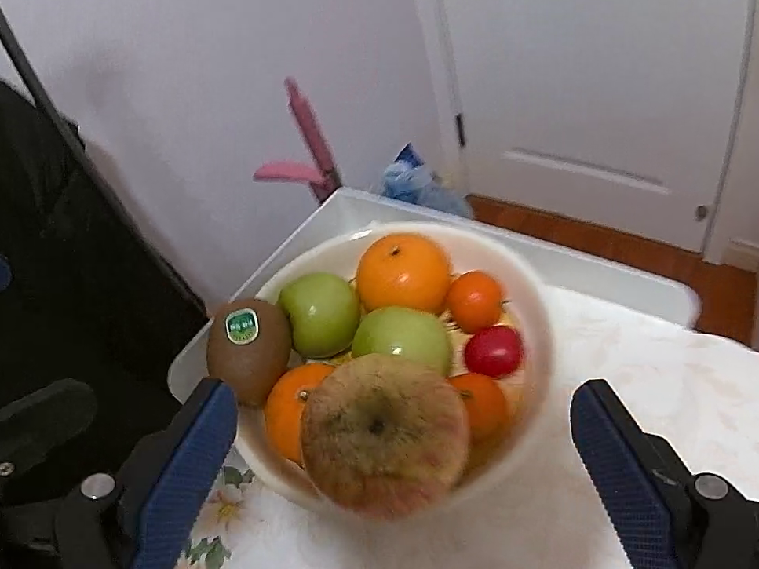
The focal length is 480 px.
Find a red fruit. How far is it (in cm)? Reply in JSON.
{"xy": [494, 351], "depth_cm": 25.8}
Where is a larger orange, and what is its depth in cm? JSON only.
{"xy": [403, 272], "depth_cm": 28.3}
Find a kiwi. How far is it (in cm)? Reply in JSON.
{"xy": [247, 340], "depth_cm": 25.1}
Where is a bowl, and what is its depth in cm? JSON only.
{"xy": [536, 342], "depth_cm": 26.5}
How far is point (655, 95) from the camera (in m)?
0.964
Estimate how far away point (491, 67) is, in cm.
117.2
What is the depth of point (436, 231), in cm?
32.3
